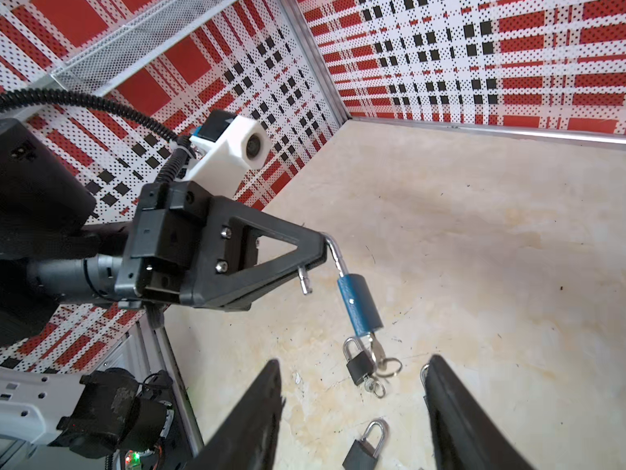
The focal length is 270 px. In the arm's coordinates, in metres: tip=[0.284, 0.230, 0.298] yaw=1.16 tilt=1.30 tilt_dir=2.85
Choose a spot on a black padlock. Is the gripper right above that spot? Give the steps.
Black padlock: at (361, 366)
Spot straight below the gripper: below the image
Error right in the image ~ -0.098 m
Error up in the image ~ 0.107 m
Image right, in the arm's axes = (cos(yaw), sin(yaw)) = (cos(1.16), sin(1.16)) = (0.399, 0.917)
Image up, in the arm's axes = (-sin(yaw), cos(yaw)) = (-0.917, 0.399)
Move = error right * image right + error up * image up = -0.098 * (0.399, 0.917) + 0.107 * (-0.917, 0.399) = (-0.137, -0.047) m
Target = tip + move = (0.284, 0.230) + (-0.137, -0.047) = (0.147, 0.183) m
Length of the move = sqrt((-0.137)**2 + (-0.047)**2) = 0.145 m
Lined up (within 0.02 m)? 0.145 >= 0.02, so no
